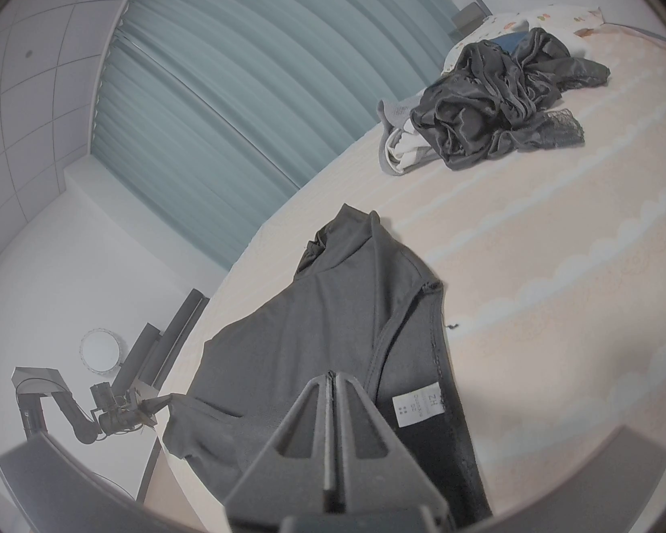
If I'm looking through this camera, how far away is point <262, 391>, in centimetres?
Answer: 22.0 cm or so.
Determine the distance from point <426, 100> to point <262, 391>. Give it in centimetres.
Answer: Somewhere around 44.5 cm.
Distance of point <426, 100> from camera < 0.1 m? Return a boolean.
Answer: false
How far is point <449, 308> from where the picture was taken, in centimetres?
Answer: Its depth is about 13.9 cm.
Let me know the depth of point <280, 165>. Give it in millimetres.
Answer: Looks like 1566 mm.
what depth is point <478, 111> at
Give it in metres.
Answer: 0.175 m or so.
